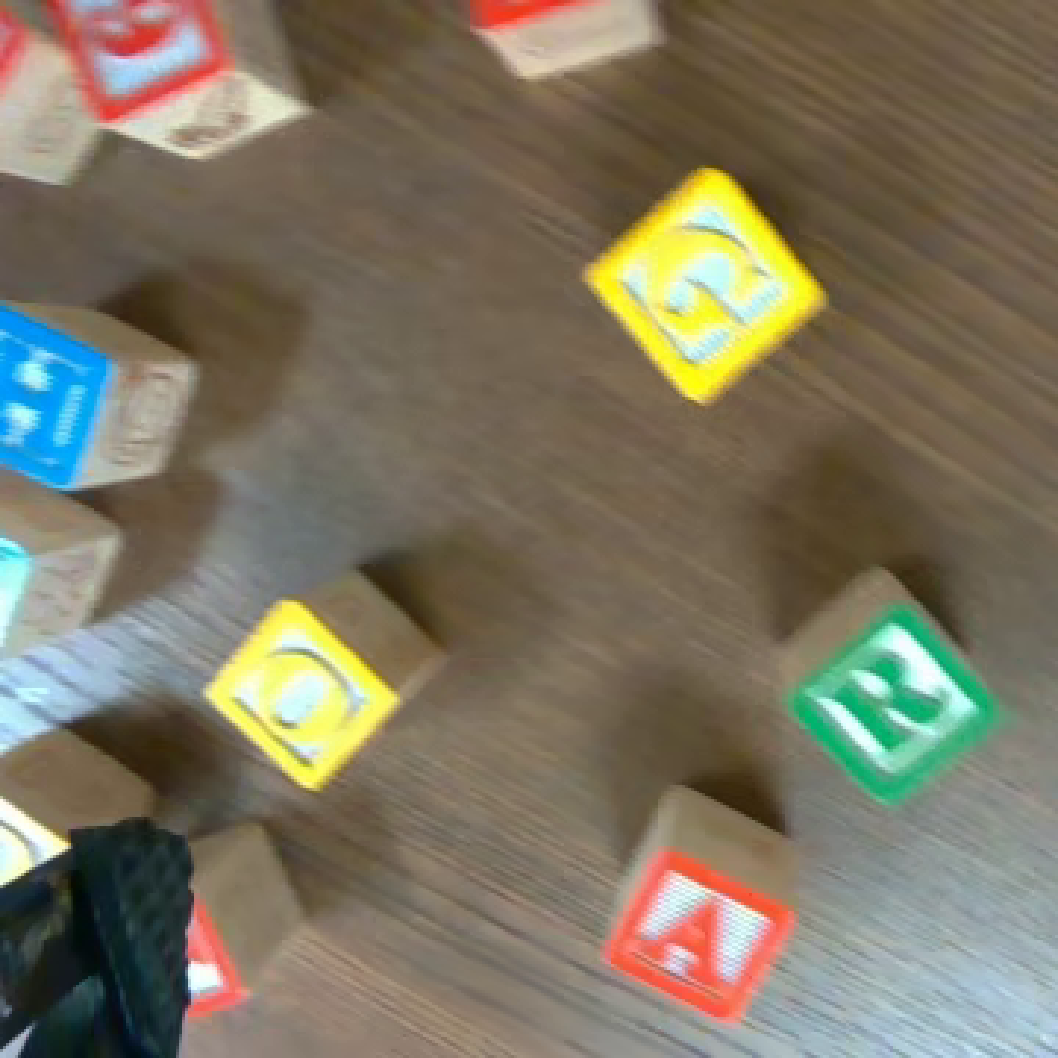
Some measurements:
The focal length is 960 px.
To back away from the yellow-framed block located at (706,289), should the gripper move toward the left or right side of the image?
left
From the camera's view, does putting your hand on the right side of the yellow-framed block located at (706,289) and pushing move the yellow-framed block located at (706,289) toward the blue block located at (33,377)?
yes
